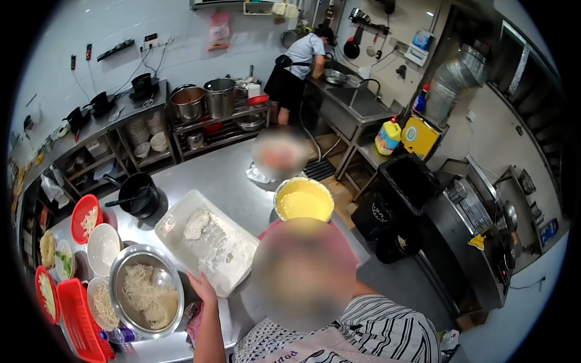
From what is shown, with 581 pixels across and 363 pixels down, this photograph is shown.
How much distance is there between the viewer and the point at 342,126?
1632 mm

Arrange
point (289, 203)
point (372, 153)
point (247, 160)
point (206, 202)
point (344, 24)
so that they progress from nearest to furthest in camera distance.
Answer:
point (206, 202), point (289, 203), point (247, 160), point (372, 153), point (344, 24)

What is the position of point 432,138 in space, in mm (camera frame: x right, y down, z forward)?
(1117, -284, 1144)

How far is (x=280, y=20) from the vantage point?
154.7cm

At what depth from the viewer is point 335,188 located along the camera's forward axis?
1898 mm

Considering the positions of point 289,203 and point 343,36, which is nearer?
point 289,203

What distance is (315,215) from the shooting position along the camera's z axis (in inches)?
29.19

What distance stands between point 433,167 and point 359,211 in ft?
2.915

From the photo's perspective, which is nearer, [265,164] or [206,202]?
[206,202]

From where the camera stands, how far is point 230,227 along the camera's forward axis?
67.2cm

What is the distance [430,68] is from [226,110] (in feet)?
6.407

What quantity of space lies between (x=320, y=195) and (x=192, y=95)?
1.572m

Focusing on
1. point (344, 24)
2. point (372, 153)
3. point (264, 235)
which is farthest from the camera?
point (344, 24)

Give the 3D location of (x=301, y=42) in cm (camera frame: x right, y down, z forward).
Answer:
(9.7, -127.1, 147.3)

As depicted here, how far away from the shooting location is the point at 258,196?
0.811m

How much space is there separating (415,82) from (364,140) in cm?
83.8

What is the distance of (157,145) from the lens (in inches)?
55.94

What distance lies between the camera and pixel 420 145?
4.119 feet

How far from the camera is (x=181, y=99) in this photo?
4.714ft

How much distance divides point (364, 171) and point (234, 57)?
201.2 cm

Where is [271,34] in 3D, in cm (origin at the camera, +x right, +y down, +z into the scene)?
(-23.3, -157.9, 166.6)

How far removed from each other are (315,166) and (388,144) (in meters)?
0.872
